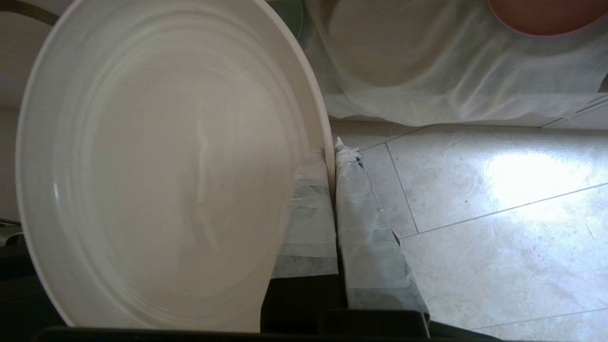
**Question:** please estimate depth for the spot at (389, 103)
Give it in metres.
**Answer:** 0.654 metres.

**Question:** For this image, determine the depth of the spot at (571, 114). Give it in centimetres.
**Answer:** 65.5 centimetres.

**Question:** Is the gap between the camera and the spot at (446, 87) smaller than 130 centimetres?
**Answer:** Yes.

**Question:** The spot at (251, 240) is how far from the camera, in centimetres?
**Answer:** 17.7 centimetres.

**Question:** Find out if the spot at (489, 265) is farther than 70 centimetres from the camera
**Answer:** Yes.

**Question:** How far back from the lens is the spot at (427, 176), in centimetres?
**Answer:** 101.1 centimetres.

